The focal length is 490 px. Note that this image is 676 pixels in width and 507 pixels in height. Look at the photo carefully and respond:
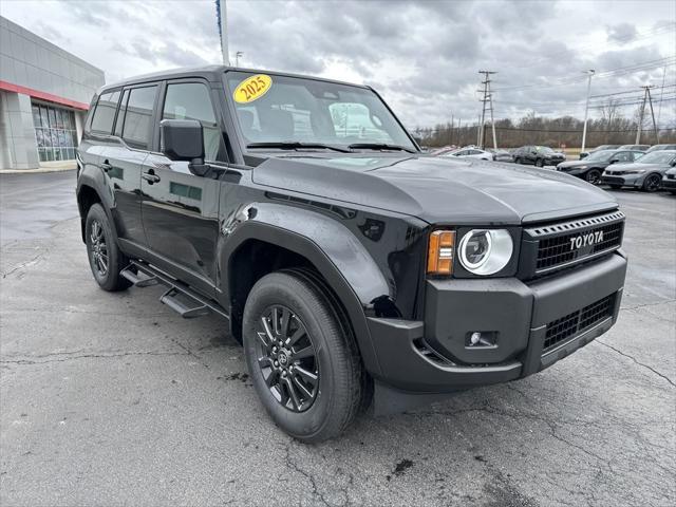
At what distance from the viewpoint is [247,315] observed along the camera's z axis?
2.75m

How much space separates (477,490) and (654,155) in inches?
834

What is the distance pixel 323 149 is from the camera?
3.11 metres

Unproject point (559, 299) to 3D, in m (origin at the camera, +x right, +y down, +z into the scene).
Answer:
(0.95, 0.20, 2.10)

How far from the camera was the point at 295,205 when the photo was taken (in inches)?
95.4

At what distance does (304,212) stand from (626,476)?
203cm

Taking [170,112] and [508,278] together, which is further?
[170,112]

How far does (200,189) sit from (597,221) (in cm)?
229

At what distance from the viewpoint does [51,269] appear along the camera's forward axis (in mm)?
5949

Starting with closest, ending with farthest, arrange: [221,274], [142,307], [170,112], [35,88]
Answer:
[221,274] → [170,112] → [142,307] → [35,88]

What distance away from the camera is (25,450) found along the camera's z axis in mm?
2486

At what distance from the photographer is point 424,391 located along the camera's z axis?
7.02ft

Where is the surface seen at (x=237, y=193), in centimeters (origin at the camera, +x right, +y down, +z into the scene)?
(-57, -34, 278)

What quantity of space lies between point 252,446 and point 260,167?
1.50 meters

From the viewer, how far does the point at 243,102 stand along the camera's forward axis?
120 inches

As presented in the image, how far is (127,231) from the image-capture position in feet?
14.1

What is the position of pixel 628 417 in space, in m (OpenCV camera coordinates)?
(1.74, 0.98, 2.92)

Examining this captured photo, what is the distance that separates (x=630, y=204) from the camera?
14.4 m

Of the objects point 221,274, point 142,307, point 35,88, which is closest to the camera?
point 221,274

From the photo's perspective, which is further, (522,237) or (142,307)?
(142,307)

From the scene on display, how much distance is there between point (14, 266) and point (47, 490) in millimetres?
4809

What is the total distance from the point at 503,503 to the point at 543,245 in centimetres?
116

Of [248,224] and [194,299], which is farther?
[194,299]
